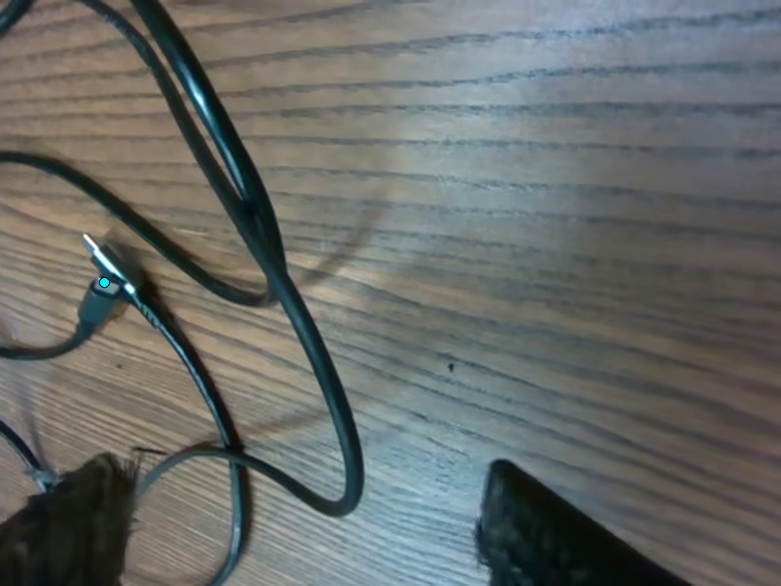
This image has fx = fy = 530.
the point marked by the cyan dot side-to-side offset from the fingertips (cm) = left: 8
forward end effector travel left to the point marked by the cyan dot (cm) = 11
